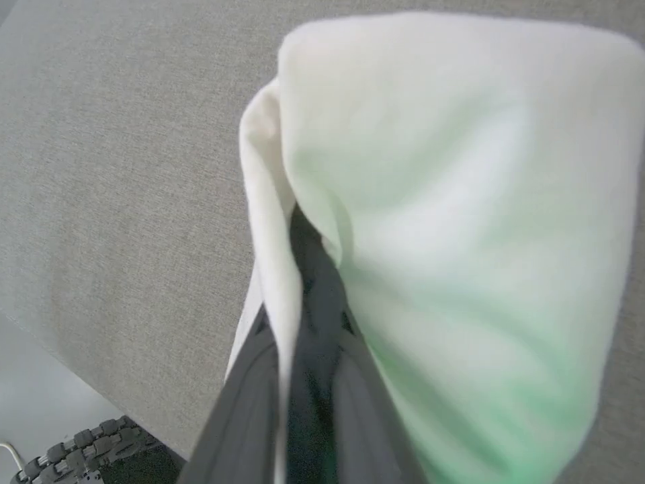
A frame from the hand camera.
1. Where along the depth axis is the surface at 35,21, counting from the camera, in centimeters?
34.1 cm
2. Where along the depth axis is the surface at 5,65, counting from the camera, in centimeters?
33.1 cm
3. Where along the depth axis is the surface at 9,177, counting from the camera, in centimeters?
28.2 cm
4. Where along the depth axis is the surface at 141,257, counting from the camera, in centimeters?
21.8 cm
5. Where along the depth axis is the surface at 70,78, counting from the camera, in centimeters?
27.9 cm
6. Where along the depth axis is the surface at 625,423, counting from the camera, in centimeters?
13.6 cm
